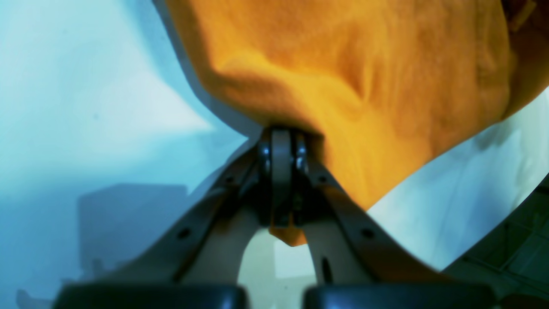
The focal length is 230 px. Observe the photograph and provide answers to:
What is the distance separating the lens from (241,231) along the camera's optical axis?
0.296ft

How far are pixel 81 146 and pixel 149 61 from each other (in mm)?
47

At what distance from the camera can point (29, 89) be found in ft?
0.296

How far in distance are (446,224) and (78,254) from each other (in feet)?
0.796

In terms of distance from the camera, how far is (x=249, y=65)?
102 millimetres

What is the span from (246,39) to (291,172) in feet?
0.212

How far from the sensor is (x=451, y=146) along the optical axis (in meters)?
0.172

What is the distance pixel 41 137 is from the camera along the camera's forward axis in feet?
0.308

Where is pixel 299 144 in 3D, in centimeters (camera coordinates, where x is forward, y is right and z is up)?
(10.0, 0.9, 0.5)

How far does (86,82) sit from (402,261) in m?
0.129

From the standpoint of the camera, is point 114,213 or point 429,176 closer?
point 114,213

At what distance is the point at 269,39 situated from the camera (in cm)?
11.2

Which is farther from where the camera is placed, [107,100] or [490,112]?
[490,112]

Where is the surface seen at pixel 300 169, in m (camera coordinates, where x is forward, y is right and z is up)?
(0.094, 0.008, -0.005)

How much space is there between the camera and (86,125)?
98mm

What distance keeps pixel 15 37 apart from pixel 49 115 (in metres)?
0.030

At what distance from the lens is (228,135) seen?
4.65 inches

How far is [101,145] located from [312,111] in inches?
3.74

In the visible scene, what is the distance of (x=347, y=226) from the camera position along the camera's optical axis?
6.5 cm

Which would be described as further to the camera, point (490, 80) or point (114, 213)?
point (490, 80)

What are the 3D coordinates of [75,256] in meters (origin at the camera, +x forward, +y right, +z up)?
(0.105, -0.093, -0.046)
